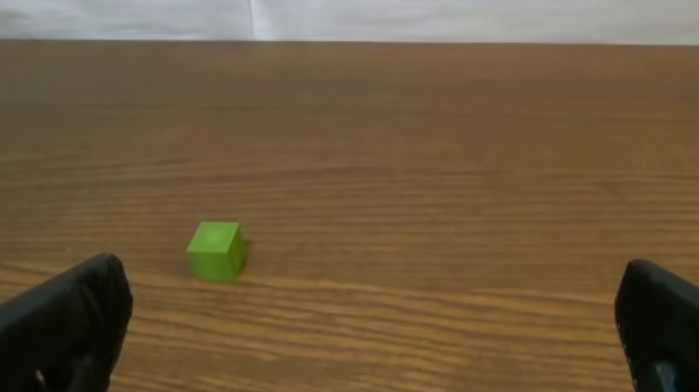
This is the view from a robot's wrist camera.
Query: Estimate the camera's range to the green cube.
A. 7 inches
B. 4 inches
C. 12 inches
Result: C. 12 inches
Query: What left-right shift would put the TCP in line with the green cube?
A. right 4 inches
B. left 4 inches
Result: B. left 4 inches
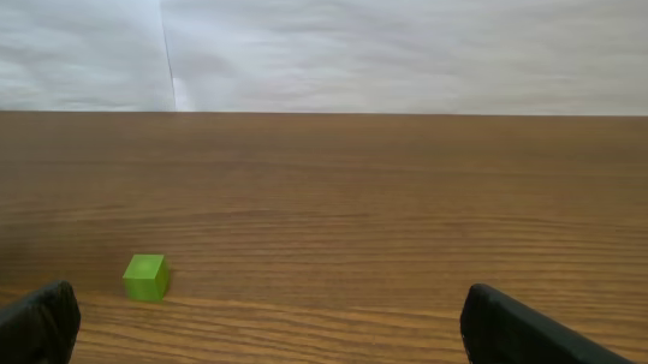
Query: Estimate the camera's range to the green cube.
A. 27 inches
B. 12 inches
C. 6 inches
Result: B. 12 inches
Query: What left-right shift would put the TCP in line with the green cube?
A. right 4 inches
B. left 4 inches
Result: B. left 4 inches
